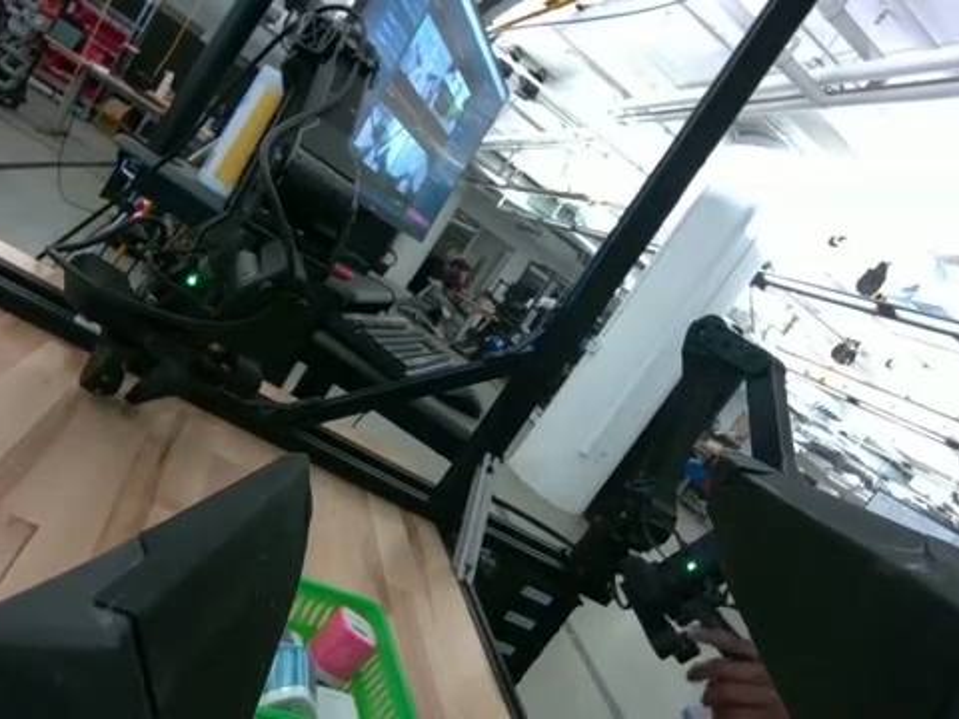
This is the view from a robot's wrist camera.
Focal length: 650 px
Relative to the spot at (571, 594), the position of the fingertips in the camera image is higher.
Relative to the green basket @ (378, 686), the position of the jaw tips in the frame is higher.
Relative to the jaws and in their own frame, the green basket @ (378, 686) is 54 mm left, 247 mm down and 192 mm forward.
